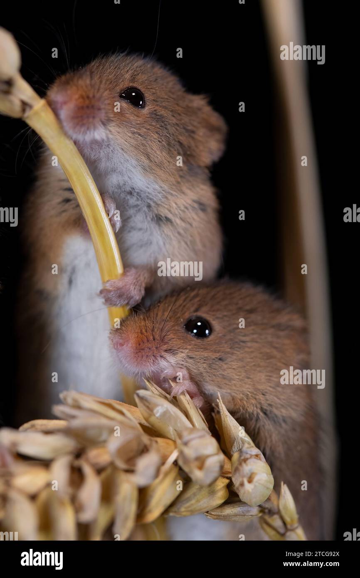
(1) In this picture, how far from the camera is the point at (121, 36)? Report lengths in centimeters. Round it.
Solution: 10 centimeters
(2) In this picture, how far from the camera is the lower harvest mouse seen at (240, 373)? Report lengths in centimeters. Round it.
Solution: 9 centimeters
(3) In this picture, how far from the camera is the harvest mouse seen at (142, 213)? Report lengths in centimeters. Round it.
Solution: 10 centimeters
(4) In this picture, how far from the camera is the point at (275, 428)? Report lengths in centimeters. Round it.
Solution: 10 centimeters
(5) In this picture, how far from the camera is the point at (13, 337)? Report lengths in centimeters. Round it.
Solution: 10 centimeters
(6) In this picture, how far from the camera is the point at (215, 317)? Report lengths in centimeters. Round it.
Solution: 9 centimeters
